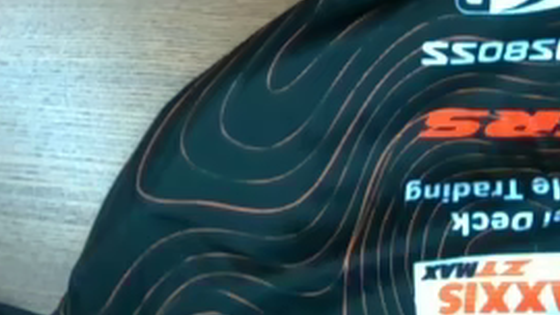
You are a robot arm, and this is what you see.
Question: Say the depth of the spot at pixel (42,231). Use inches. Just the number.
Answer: 12.6

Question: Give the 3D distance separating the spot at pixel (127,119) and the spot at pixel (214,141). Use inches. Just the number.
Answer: 1.9

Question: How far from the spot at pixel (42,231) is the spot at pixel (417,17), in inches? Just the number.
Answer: 7.7

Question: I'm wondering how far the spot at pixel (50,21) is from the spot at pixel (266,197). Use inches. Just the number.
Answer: 5.6

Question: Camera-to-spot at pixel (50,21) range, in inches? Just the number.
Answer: 13.1

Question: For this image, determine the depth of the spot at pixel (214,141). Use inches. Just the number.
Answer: 11.6

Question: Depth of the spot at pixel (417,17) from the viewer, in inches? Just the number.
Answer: 10.8

